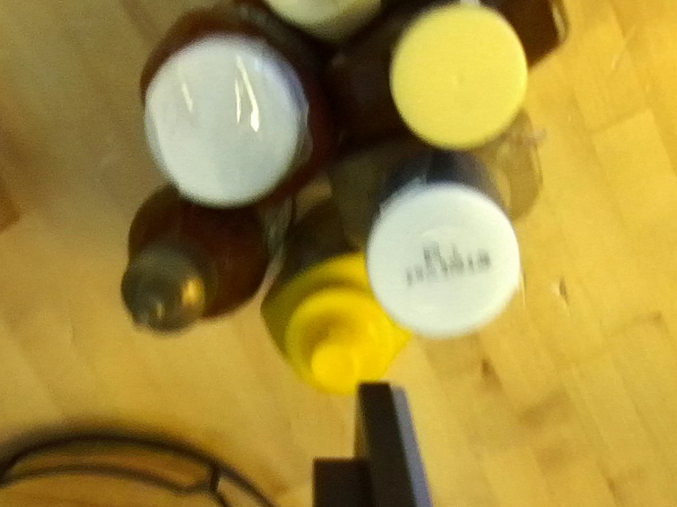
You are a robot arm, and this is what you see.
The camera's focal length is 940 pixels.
(1) What's the camera's distance to the yellow bottle at (338, 337)? Round it. Tell me briefly.
Solution: In this image, the depth of the yellow bottle at (338, 337) is roughly 33 centimeters.
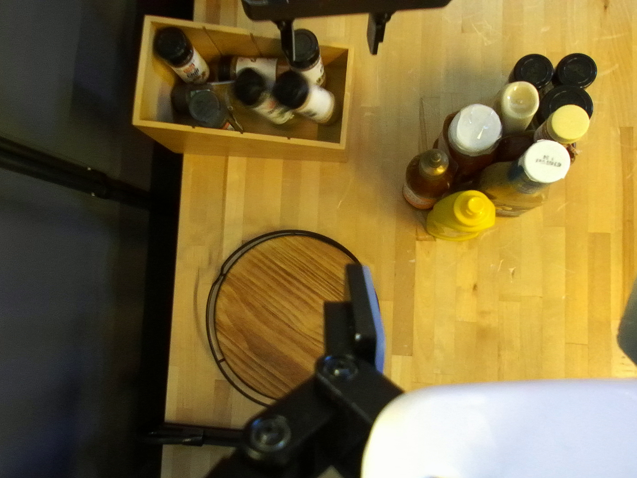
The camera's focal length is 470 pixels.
(2) What's the camera's distance to the open box at (266, 148)? Round it. Tell me briefly.
Solution: In this image, the depth of the open box at (266, 148) is roughly 64 centimeters.
